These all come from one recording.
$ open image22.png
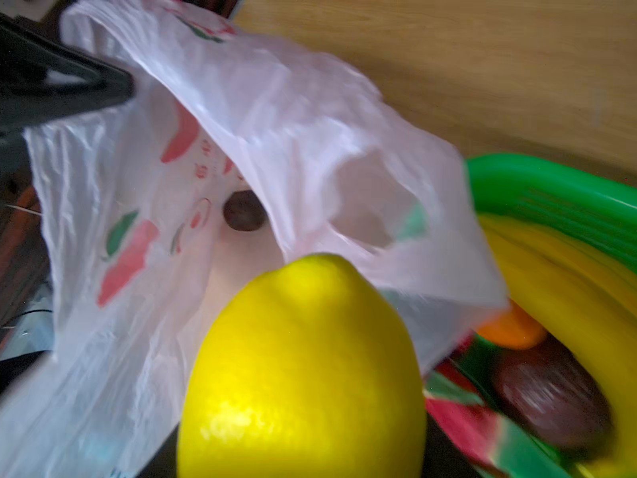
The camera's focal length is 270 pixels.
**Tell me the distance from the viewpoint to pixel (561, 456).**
21cm

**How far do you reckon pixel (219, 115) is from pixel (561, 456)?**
32cm

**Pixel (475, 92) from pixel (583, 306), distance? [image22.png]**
29cm

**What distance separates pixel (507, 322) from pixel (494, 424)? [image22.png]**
7cm

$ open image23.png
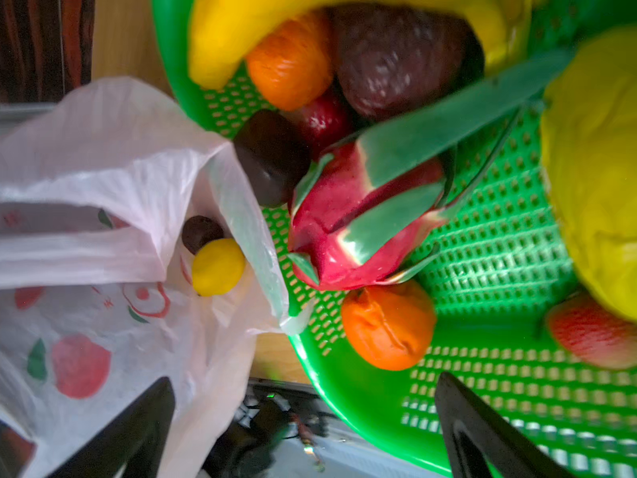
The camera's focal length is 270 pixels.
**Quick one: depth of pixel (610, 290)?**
14cm

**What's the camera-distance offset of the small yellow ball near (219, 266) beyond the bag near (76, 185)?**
26cm

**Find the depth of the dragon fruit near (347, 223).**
15cm

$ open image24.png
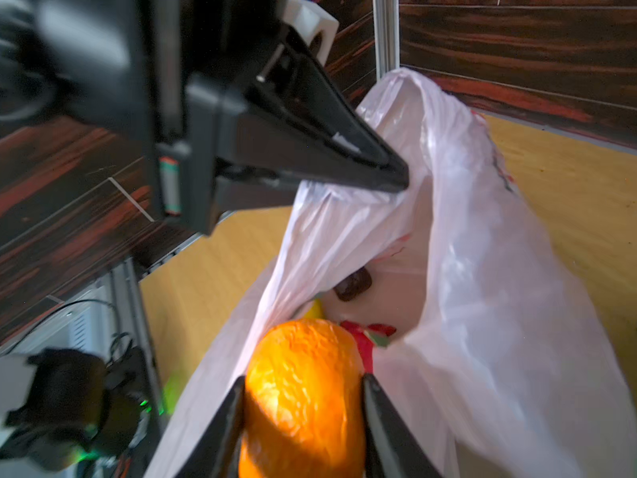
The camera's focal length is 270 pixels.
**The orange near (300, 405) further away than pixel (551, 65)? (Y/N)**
N

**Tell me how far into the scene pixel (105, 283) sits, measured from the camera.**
51cm

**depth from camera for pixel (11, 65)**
7cm

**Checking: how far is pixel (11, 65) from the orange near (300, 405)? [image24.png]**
13cm

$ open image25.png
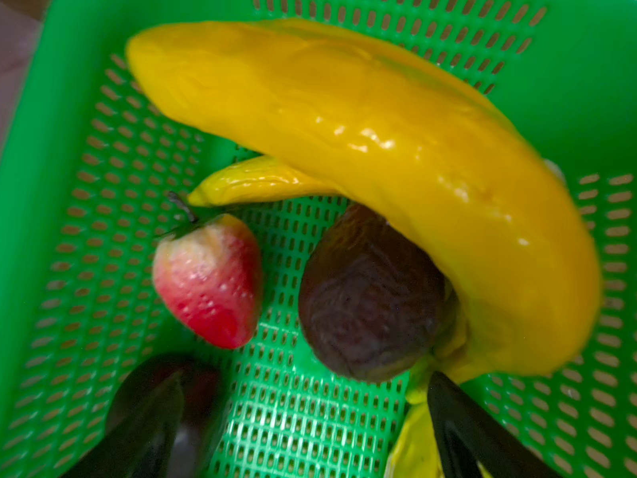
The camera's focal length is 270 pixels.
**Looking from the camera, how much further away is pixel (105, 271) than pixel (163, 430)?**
4cm

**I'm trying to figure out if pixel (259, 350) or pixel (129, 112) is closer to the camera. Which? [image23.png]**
Pixel (129, 112)

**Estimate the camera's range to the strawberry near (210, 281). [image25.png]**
13cm

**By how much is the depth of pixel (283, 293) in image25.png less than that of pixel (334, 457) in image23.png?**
28cm

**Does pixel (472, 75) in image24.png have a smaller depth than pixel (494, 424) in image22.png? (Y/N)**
N

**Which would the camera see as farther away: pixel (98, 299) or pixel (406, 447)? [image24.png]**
Pixel (98, 299)

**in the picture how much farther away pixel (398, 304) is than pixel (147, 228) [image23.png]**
4cm

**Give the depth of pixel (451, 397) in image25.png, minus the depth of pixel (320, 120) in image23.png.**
-12cm

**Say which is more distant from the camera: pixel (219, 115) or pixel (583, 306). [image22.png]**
Pixel (583, 306)

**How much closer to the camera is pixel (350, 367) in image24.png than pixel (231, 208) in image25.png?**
9cm

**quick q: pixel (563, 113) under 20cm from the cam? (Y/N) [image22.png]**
N

